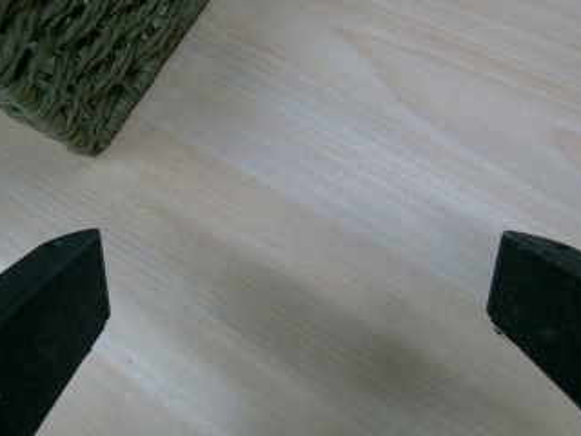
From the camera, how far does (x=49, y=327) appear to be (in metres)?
0.07

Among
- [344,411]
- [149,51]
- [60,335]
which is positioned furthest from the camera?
[149,51]

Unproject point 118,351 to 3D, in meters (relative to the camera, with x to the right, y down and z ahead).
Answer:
(-0.058, 0.045, 0.129)

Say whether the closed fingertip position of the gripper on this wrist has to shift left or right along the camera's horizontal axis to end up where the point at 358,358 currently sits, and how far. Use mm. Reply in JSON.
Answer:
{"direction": "right", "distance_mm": 21}

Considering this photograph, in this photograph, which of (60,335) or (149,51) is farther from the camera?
(149,51)

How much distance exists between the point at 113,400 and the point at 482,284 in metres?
0.12

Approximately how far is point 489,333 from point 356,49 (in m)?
0.11

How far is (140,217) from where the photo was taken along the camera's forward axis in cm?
14.1

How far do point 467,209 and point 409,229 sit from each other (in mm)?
21

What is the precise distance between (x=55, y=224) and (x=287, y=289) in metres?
0.09

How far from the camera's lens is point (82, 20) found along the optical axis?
0.11 meters

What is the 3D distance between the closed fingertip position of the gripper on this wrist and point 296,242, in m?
0.02

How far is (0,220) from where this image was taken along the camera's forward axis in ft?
0.47

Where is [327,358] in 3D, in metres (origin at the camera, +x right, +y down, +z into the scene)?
(0.012, 0.045, 0.126)

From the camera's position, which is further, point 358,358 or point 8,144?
point 8,144

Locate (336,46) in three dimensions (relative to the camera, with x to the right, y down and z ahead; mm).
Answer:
(18, -67, 155)

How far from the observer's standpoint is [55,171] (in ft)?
0.48

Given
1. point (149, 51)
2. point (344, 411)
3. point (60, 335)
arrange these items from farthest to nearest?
point (149, 51), point (344, 411), point (60, 335)

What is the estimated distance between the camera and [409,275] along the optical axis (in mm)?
132

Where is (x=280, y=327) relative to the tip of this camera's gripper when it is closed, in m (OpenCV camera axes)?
(-0.004, 0.030, 0.017)

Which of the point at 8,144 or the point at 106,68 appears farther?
the point at 8,144

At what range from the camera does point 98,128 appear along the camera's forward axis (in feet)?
0.46

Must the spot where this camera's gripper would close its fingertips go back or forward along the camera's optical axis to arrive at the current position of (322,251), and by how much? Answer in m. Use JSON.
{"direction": "forward", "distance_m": 0.022}

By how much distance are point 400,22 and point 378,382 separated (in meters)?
0.13

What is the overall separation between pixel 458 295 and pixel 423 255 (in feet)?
0.05

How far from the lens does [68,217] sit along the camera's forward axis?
142mm

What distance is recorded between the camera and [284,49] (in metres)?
0.16
